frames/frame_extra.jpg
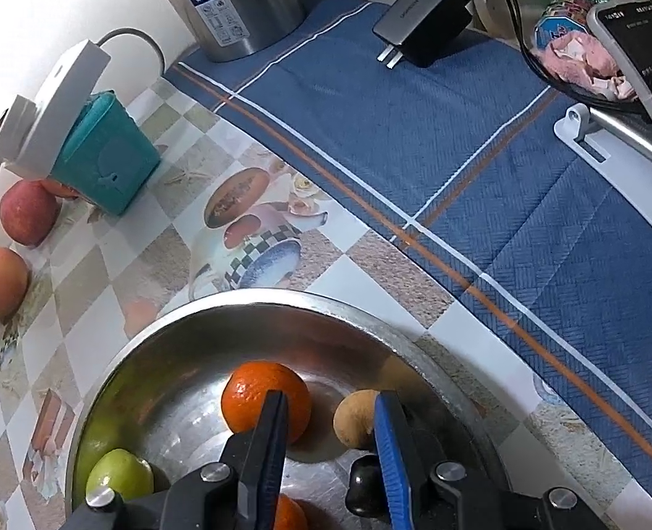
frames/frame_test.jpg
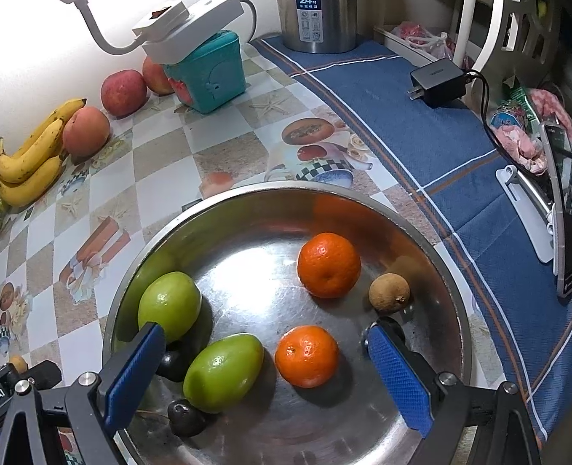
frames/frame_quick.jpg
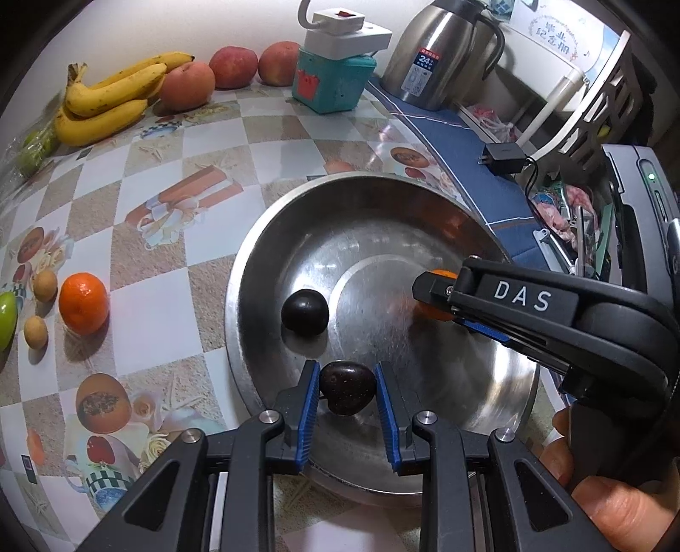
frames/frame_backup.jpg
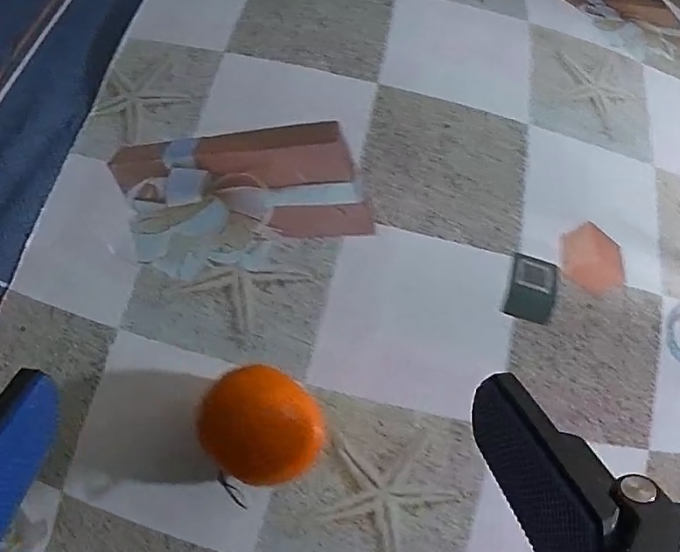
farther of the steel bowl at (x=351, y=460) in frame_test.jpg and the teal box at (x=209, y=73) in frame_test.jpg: The teal box.
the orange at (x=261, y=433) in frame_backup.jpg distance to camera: 0.14 meters.
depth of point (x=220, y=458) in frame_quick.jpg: 0.06 meters.
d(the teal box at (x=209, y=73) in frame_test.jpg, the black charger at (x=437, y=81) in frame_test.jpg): 0.26 meters.
